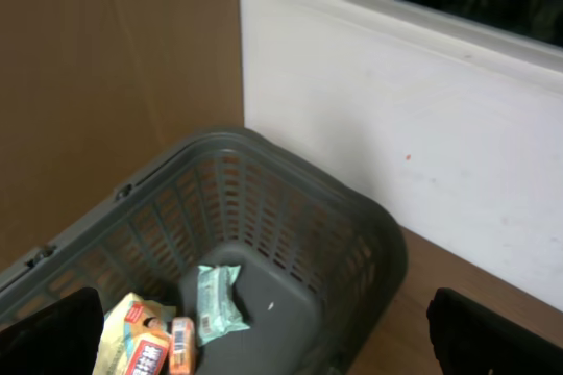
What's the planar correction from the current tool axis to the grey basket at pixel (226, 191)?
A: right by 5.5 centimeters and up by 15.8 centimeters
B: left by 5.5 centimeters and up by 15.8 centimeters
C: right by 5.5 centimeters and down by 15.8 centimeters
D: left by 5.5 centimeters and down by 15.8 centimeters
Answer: D
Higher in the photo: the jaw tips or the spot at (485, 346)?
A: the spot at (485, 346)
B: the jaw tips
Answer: B
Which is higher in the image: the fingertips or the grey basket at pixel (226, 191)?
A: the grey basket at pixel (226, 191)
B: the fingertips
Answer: A
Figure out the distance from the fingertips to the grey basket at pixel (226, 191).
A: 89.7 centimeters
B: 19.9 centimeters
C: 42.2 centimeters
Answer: C
